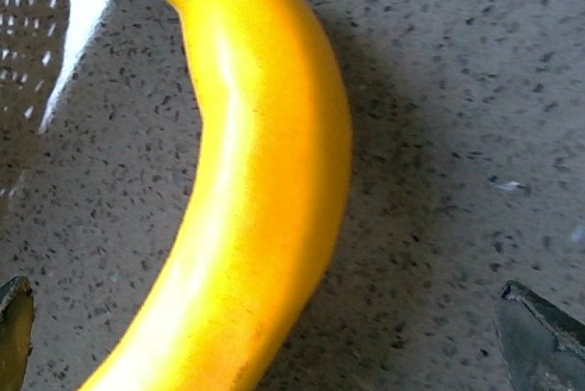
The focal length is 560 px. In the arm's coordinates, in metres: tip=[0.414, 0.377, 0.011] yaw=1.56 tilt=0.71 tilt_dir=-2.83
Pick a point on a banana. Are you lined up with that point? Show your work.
Banana: at (251, 254)
Spot straight below the gripper: (280, 288)
Error right in the image ≈ -0.006 m
Error up in the image ≈ 0.007 m
Image right, in the arm's axes = (cos(yaw), sin(yaw)) = (cos(1.56), sin(1.56)) = (0.011, 1.000)
Image up, in the arm's axes = (-sin(yaw), cos(yaw)) = (-1.000, 0.011)
Move = error right · image right + error up · image up = -0.006 · (0.011, 1.000) + 0.007 · (-1.000, 0.011) = (-0.007, -0.006) m
Target = tip + move = (0.414, 0.377) + (-0.007, -0.006) = (0.407, 0.371) m
Distance to move = √((-0.007)² + (-0.006)²) = 0.009 m
Lined up (within 0.02 m)? 0.009 < 0.02, so yes
